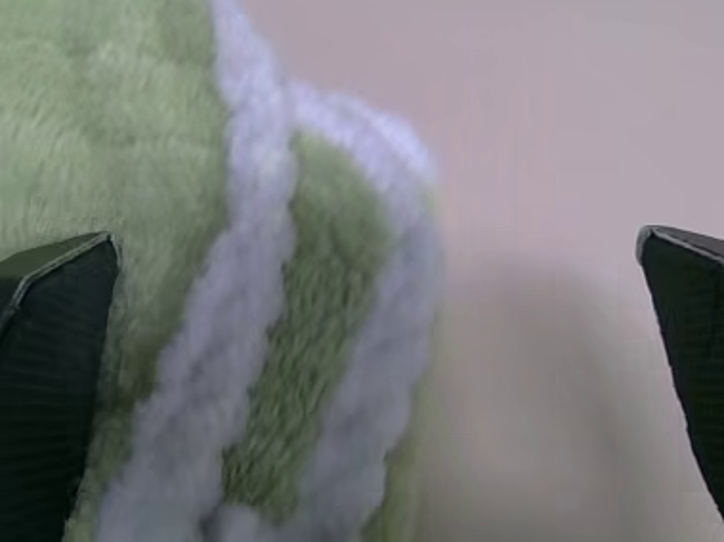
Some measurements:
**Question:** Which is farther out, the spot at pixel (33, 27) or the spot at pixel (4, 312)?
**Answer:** Comparing how far the spot at pixel (33, 27) and the spot at pixel (4, 312) are from the camera, the farther is the spot at pixel (33, 27).

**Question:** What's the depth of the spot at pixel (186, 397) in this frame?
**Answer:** The spot at pixel (186, 397) sits 8.6 centimetres from the camera.

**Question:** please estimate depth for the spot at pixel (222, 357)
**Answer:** The distance between the lens and the spot at pixel (222, 357) is 8.9 centimetres.

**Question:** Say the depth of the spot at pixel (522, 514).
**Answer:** In this image, the depth of the spot at pixel (522, 514) is roughly 10.5 centimetres.

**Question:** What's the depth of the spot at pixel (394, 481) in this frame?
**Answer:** The z-distance from the camera to the spot at pixel (394, 481) is 9.3 centimetres.

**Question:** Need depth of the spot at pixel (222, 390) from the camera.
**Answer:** The range from the camera to the spot at pixel (222, 390) is 8.7 centimetres.

